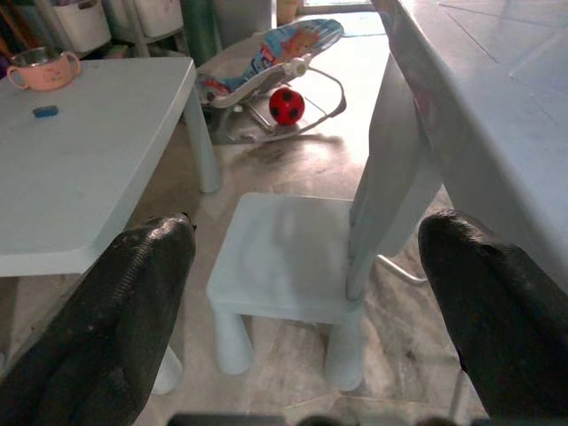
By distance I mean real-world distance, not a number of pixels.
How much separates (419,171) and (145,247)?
31.8cm

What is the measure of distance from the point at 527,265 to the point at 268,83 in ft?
4.607

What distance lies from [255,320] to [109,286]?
0.876 meters

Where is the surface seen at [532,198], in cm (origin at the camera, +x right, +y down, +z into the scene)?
(8.9, -0.6, 13.1)

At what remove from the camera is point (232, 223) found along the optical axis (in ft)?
2.525

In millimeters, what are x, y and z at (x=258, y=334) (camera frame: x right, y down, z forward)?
(-71, 293, 875)

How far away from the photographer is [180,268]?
9.2cm

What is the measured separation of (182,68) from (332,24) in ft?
2.647

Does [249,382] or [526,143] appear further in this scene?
[249,382]

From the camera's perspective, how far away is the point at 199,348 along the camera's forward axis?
0.853 metres

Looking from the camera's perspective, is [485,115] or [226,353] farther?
[226,353]

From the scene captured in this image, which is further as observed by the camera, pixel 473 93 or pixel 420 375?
pixel 420 375

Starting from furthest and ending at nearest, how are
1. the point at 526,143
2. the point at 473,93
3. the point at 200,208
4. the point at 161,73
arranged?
the point at 200,208 → the point at 161,73 → the point at 473,93 → the point at 526,143

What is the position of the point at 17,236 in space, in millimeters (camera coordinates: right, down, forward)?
(-380, 32, 500)

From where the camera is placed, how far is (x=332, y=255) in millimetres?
683

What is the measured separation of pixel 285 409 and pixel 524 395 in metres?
0.792

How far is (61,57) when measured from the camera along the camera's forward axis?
2.860ft

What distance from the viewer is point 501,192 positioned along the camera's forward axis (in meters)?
0.139

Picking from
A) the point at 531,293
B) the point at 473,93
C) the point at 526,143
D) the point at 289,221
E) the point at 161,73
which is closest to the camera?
the point at 531,293

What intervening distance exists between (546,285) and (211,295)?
625 mm

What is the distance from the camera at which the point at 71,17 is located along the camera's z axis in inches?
49.25

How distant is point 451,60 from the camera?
0.743 feet

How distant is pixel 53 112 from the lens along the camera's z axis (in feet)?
2.566
